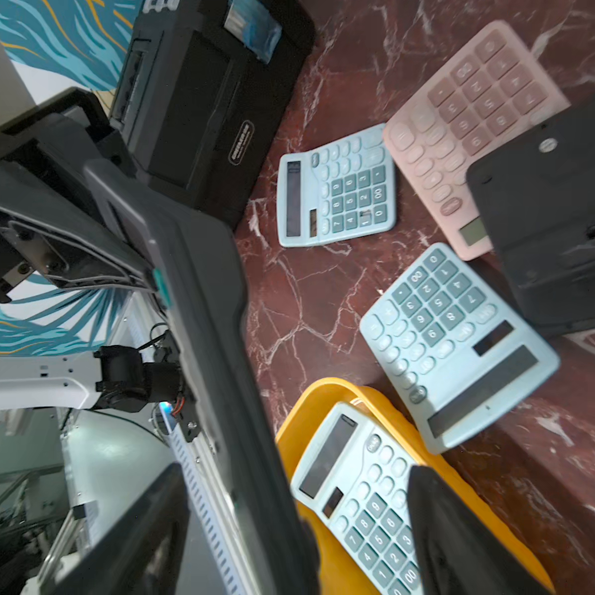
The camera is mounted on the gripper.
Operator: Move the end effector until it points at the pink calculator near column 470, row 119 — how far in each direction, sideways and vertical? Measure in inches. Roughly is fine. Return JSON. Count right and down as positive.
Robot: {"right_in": 6, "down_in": -3}
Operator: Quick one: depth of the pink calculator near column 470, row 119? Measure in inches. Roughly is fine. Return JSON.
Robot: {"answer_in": 11}
